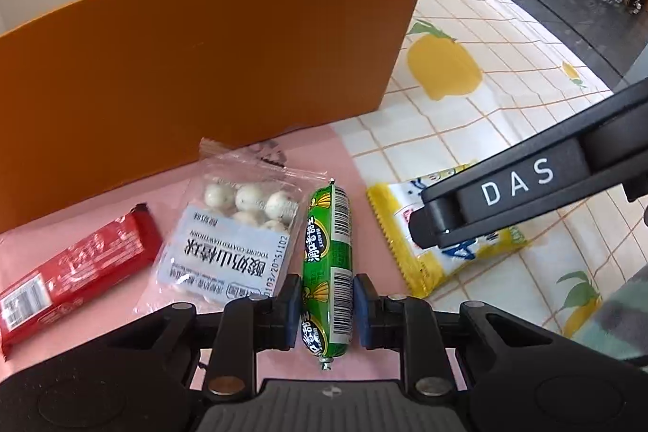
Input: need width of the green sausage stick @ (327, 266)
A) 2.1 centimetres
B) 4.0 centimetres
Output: A
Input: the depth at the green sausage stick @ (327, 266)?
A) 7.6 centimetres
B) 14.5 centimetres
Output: B
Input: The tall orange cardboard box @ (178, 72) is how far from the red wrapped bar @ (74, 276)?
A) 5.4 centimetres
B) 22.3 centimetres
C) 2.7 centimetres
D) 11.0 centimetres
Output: D
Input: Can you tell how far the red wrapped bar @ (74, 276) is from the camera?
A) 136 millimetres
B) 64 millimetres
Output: A
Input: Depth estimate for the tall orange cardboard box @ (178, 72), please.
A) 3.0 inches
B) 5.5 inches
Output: B
